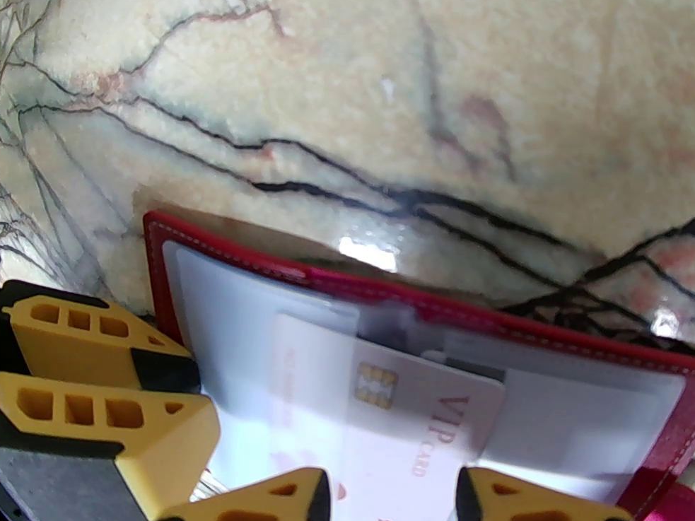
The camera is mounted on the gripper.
Robot, how far forward along the approach axis is the white credit card seen at (x=421, y=418) from your fingertips?
Answer:
Approx. 1.1 cm.
How should I move, left or right, to get my gripper in line with the red card holder seen at (x=669, y=511)?
Answer:
The red card holder seen at (x=669, y=511)? right.
How far do I need to slide sideways to line up with the white credit card seen at (x=421, y=418)?
Answer:
Probably 0.3 cm to the right.
